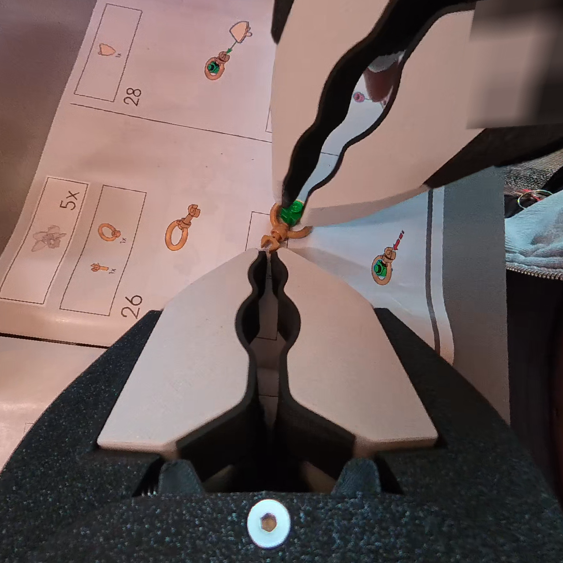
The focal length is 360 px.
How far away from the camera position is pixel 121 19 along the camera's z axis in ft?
0.548

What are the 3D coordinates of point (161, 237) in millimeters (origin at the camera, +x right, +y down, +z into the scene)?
(-50, -18, 144)

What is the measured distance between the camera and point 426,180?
10.2 centimetres

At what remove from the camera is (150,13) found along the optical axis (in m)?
0.170

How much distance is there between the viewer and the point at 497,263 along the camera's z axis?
0.536ft

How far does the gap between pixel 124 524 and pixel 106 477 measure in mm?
12

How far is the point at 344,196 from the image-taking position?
12.0 centimetres

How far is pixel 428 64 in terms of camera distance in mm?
88

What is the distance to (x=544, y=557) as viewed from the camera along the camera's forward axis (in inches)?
2.01

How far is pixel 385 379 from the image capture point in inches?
3.01

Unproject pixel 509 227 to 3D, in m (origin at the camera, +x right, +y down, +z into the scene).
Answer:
(0.131, -0.031, 0.209)

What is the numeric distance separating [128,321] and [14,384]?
1.69 inches

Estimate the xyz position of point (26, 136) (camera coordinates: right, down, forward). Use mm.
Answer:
(-109, -61, 146)

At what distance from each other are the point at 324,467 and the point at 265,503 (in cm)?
2.4

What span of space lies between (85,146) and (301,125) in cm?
9.7

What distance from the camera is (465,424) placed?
0.223ft
